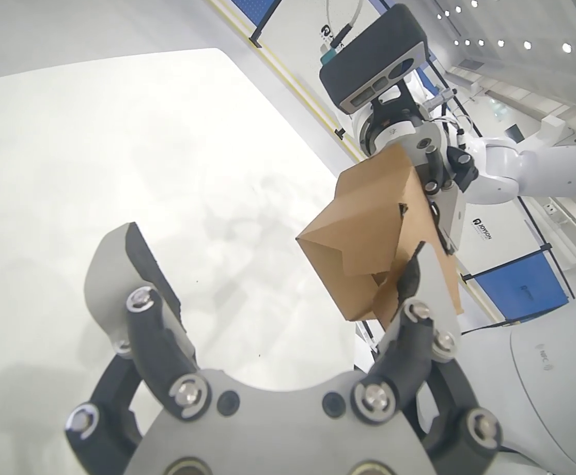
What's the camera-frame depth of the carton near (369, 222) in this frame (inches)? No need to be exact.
Close to 6 in.

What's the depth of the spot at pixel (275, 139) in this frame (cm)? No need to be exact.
It's roughly 58 cm from the lens.

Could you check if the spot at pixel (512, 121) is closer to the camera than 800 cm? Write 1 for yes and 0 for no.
1

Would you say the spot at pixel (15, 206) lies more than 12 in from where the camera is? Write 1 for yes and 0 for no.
0

